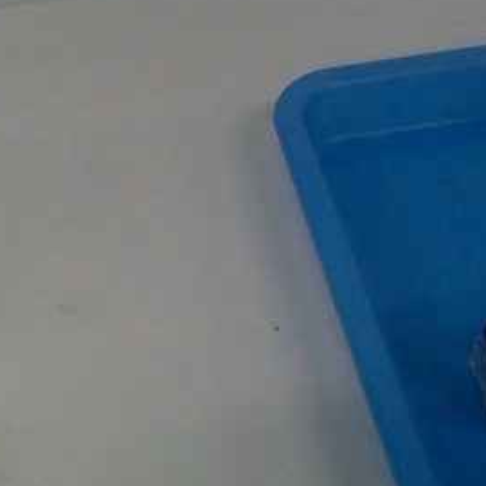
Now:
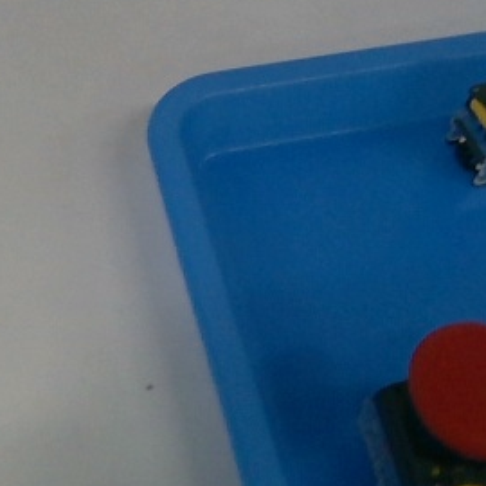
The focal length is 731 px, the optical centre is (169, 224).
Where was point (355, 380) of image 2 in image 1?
[468, 328]
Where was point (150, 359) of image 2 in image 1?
[278, 305]
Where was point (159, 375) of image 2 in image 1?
[287, 319]
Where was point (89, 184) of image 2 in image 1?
[221, 165]
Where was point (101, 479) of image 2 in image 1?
[237, 400]
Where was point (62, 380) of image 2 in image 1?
[201, 320]
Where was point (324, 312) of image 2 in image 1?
[437, 271]
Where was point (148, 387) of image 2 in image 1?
[277, 328]
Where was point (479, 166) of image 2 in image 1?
out of view
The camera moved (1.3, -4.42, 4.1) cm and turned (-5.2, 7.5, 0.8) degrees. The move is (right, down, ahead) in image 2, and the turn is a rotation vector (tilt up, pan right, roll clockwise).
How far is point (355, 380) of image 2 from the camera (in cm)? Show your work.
In image 1: (468, 328)
Lens distortion: small
Without the rotation = (468, 328) rotated by (5.2, -7.5, -0.8) degrees = (360, 255)
Shift in y = 255 - 380 = -125 px
Pixels from centre = 255 - 224 = 31 px
Depth = (focal length * move down - pixels from centre * move ahead) / shift = (731 * (-4.42) - 31 * 4.1) / (-125) = (-3231.02 - 127.1) / (-125) = -3358.12 / (-125) = 26.9 cm
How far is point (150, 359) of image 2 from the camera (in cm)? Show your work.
In image 1: (278, 305)
Lens distortion: small
Without the rotation = (278, 305) rotated by (5.2, -7.5, -0.8) degrees = (182, 237)
Shift in y = 237 - 359 = -122 px
Pixels from centre = 237 - 224 = 13 px
Depth = (focal length * move down - pixels from centre * move ahead) / shift = (731 * (-4.42) - 13 * 4.1) / (-122) = (-3231.02 - 53.3) / (-122) = -3284.32 / (-122) = 26.9 cm
